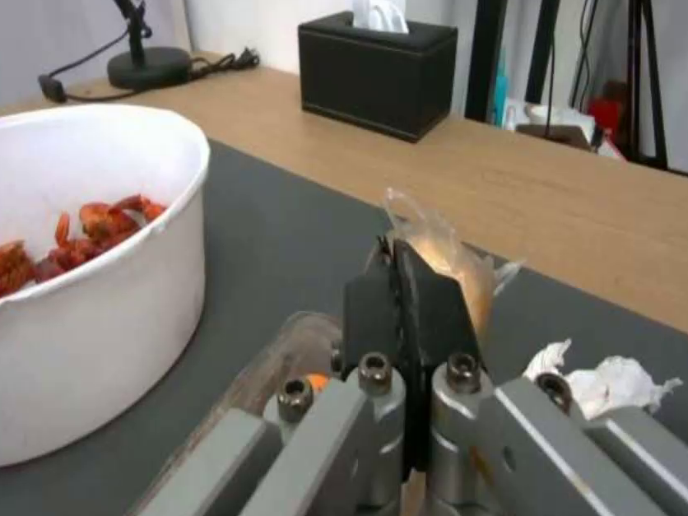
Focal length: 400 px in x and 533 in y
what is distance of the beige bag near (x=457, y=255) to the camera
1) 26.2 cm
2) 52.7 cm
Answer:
1
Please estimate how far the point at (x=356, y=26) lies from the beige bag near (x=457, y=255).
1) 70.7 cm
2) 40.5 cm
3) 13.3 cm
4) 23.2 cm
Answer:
2
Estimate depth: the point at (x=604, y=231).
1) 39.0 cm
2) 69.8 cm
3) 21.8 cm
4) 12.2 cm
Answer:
1
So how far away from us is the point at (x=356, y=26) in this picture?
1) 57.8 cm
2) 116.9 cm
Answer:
1
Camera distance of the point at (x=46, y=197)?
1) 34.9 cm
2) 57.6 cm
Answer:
1
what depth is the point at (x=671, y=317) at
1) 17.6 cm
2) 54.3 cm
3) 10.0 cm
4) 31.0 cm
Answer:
4
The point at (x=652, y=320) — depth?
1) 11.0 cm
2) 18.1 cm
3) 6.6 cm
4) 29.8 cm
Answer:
4
